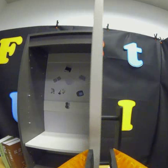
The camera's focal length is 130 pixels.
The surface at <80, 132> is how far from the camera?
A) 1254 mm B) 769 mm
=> B
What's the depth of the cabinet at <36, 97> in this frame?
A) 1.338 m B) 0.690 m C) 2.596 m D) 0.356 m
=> B
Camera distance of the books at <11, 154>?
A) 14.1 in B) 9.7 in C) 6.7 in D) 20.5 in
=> D
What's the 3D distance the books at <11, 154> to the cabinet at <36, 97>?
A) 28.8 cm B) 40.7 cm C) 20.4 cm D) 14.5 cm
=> B
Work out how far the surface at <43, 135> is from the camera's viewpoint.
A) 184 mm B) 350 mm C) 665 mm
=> C
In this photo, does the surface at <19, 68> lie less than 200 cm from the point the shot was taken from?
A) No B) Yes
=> B
